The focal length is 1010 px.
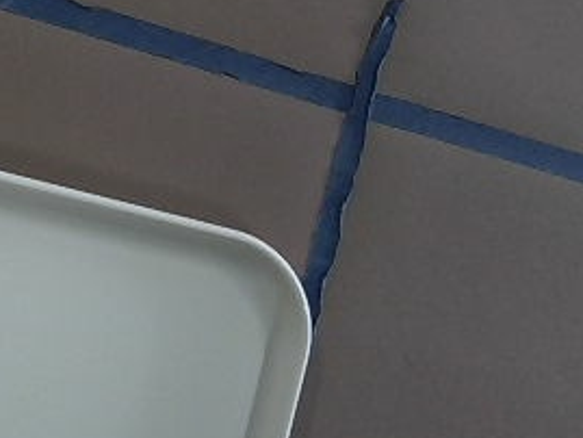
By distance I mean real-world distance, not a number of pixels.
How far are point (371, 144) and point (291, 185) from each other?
0.03 m

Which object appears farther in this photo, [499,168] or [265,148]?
[499,168]

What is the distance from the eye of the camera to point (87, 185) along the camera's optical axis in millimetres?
323

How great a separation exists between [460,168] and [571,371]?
86 millimetres

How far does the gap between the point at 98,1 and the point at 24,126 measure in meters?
0.05

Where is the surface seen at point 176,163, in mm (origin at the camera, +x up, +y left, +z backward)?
(18, 38, -333)

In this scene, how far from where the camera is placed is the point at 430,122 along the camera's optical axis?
36.1 centimetres

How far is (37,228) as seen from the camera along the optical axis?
31.7 centimetres

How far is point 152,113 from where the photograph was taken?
32.9 centimetres

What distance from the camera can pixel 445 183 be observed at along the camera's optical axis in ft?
1.20

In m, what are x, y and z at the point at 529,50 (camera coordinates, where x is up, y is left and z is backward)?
(0.061, -0.085, -0.372)

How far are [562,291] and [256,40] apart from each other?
0.478ft

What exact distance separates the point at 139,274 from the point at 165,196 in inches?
1.06

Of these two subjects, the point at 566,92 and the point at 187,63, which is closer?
the point at 187,63

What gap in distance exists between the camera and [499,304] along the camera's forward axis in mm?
376

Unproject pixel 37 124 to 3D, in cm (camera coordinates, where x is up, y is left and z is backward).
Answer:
(3.0, 8.1, -31.7)

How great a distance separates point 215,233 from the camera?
33.0cm

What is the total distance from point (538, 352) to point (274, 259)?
110 millimetres

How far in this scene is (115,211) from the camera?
1.048ft

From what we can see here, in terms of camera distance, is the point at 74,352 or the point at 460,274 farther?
the point at 460,274

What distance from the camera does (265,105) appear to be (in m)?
0.34
